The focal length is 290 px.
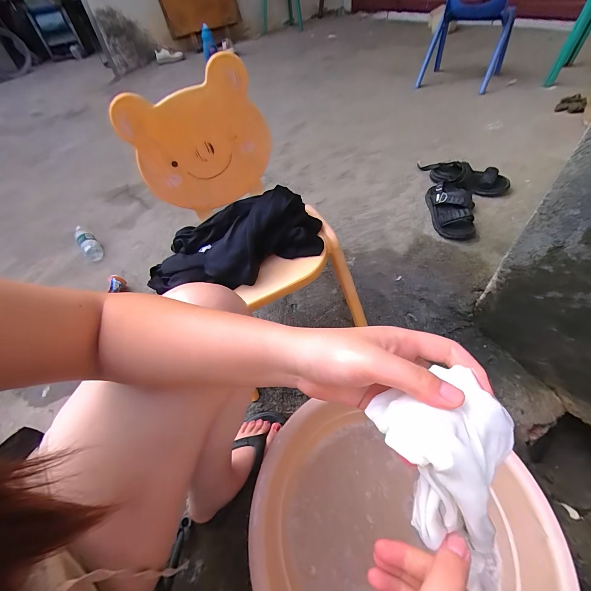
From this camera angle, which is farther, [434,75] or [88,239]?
[434,75]

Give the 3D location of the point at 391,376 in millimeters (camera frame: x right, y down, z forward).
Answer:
(63, 53, 190)

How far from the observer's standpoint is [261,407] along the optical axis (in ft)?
2.320

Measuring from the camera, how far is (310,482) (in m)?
0.584

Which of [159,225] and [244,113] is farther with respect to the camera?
[159,225]

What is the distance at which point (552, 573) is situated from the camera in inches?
15.17

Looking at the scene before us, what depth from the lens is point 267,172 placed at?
1149 mm

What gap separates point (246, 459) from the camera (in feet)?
1.918

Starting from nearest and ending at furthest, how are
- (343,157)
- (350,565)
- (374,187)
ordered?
(350,565)
(374,187)
(343,157)

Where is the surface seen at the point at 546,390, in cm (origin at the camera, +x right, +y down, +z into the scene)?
(55.3, 20.9, 63.9)

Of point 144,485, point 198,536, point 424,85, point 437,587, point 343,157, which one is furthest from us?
point 424,85

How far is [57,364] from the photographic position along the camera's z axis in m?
0.253

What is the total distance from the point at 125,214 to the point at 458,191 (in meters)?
1.221

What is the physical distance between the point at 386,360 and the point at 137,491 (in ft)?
1.061

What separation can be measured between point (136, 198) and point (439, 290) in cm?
125.1

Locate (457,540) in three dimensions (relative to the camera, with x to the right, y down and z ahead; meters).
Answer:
(0.112, 0.170, 0.201)

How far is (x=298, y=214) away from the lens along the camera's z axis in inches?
21.68

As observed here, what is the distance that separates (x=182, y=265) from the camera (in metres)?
0.551

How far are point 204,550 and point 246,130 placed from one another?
810 millimetres

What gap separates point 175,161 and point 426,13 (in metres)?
2.504

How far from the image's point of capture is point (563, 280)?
0.515 meters

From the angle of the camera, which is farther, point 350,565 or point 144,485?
point 350,565

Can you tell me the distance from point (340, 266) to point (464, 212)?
1.420ft
